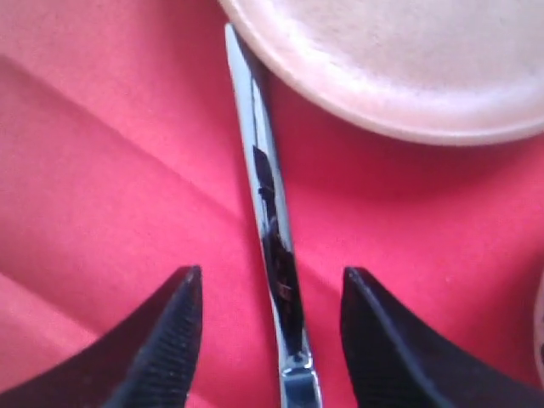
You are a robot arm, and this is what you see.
distance camera the knife at column 256, row 144
Answer: 12.6 cm
How far is the surface at column 382, row 167 from me, looking through this camera?
Answer: 13.4 cm
How far into the scene is the surface at column 51, row 81, counting from the camera?
Answer: 12.9 cm
